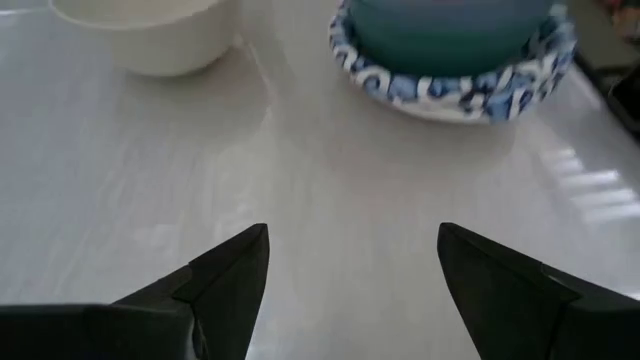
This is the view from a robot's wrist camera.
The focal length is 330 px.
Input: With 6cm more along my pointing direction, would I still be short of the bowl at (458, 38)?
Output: yes
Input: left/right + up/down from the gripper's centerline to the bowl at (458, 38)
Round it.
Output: right: 8cm / up: 7cm
